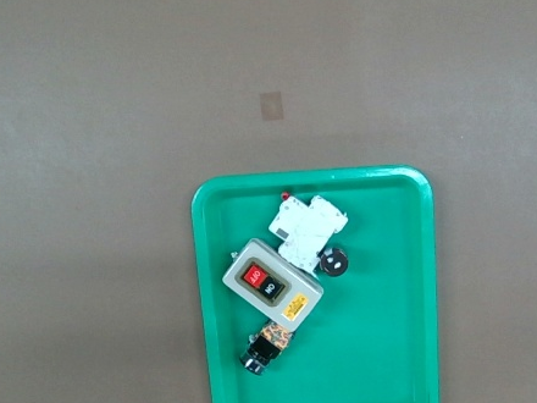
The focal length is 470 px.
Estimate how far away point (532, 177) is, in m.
0.538
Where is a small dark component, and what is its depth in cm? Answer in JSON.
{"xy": [333, 264], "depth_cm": 49.9}
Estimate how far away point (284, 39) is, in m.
0.511
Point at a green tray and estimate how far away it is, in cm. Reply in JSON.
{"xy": [352, 386], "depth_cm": 57.6}
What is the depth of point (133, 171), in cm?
53.4
